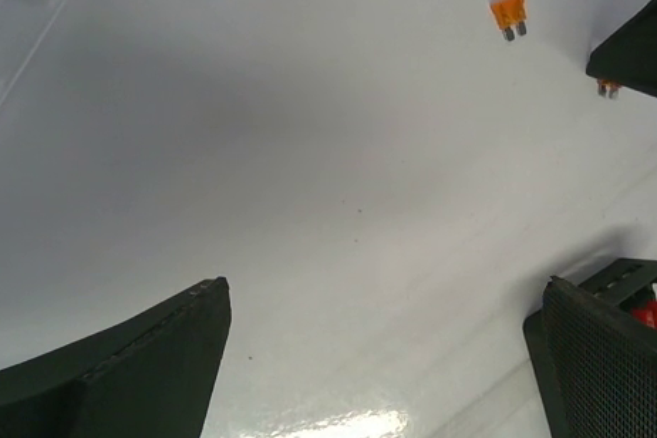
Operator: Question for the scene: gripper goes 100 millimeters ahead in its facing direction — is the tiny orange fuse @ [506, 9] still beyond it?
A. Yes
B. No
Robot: A.
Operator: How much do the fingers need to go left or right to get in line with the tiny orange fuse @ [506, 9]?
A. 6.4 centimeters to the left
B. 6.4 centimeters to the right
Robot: B.
